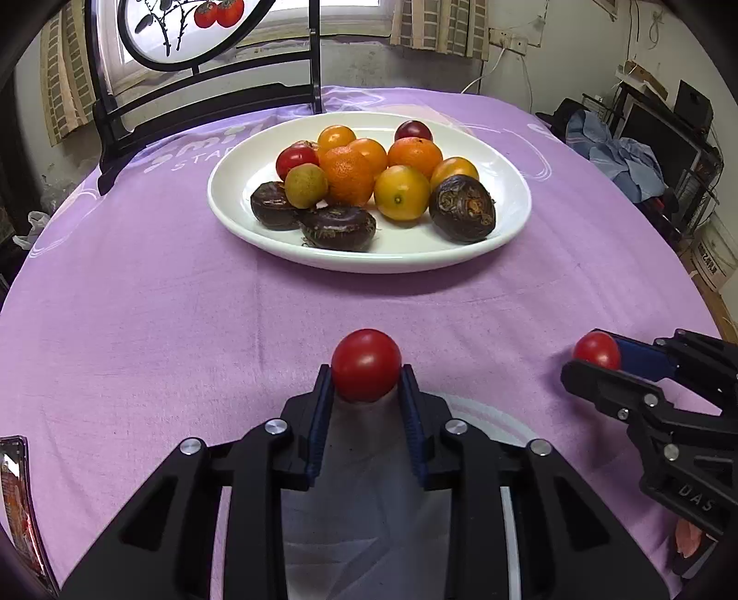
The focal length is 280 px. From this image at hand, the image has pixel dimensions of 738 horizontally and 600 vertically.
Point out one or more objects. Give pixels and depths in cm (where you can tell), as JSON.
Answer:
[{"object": "red tomato", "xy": [366, 364], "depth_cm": 10.6}, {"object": "white oval plate", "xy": [507, 235], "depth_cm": 14.0}, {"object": "packet", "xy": [16, 498]}]

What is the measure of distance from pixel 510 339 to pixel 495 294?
3.2cm

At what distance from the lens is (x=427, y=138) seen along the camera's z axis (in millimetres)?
235

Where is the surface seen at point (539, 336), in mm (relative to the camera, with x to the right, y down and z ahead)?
(104, 19, 146)

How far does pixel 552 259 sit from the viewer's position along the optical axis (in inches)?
7.22

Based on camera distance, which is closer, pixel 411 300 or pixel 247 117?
pixel 411 300

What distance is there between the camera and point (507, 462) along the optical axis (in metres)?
0.065

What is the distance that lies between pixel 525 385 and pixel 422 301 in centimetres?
7.4

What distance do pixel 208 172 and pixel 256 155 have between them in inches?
2.45

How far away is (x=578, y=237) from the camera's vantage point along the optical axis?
0.656ft

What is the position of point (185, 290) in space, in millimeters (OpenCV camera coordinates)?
(-114, -9, 155)

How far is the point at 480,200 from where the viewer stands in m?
0.156

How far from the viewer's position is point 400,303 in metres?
0.155

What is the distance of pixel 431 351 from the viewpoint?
139 mm

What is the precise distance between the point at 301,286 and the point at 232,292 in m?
0.042

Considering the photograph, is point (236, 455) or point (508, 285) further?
point (508, 285)

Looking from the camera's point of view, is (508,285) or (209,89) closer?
(508,285)

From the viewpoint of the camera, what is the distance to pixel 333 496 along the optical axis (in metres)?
0.098
